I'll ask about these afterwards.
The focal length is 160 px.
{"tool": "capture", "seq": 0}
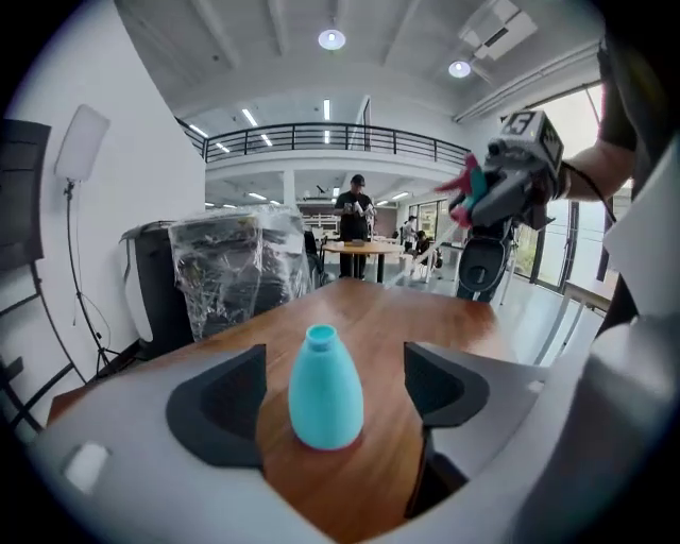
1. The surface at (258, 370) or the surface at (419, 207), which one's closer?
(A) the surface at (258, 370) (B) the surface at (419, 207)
(A)
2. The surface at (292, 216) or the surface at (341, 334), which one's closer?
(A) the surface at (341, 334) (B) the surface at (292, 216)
(A)
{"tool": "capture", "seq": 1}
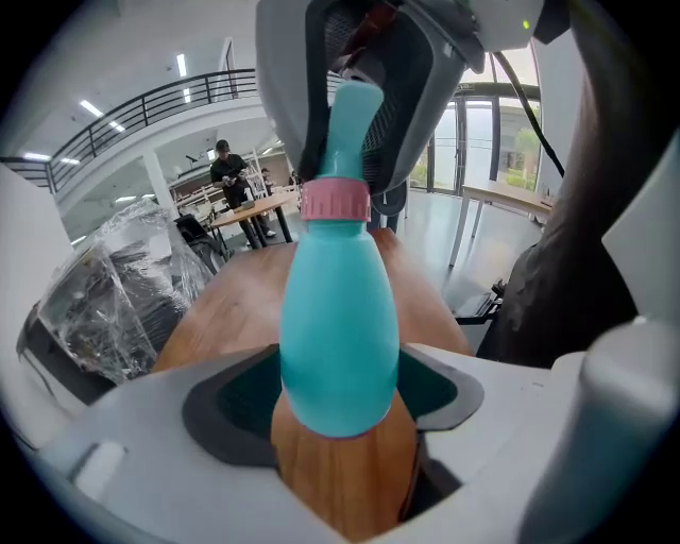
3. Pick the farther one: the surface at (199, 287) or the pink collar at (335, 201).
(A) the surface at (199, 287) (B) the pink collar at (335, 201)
(A)
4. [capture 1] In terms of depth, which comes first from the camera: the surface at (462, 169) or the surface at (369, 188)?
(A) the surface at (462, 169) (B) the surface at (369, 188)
(B)
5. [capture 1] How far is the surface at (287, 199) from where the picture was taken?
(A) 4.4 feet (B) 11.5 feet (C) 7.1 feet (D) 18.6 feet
(A)
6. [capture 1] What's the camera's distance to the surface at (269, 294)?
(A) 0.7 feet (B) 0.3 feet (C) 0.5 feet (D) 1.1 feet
(D)
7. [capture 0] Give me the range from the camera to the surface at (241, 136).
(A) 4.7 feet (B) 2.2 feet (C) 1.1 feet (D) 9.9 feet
(D)
